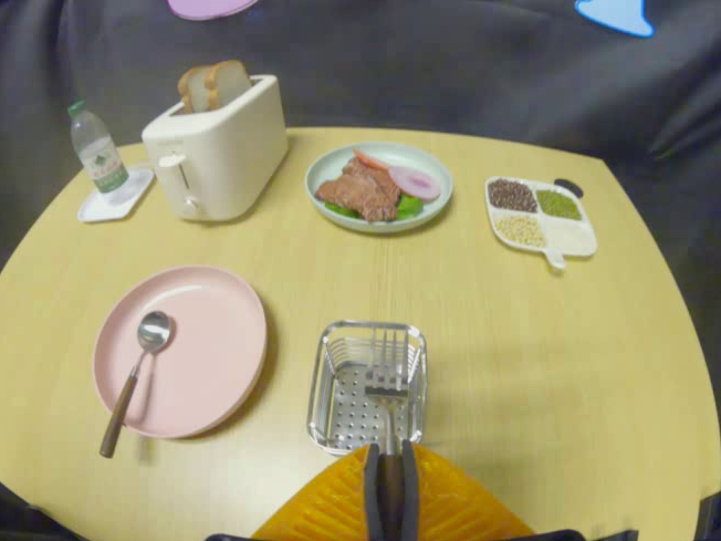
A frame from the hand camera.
**If I drew a straight line from the point at (619, 136) to the point at (150, 124), how long would it be (cm)?**
84.2

**Measure the straight-line distance from the point at (202, 513) to the point at (571, 491). Measure in cm.**
34.8

**is the point at (571, 491) closer than 10cm to the camera
Return a boolean.**
False

**Find the depth of the point at (233, 403). Measure in cm.**
28.9

**What's the camera's distance to the point at (327, 261) (cm)?**
43.6

**Could you work out the distance between the point at (233, 403) and the point at (414, 297) (cm)?**
22.9

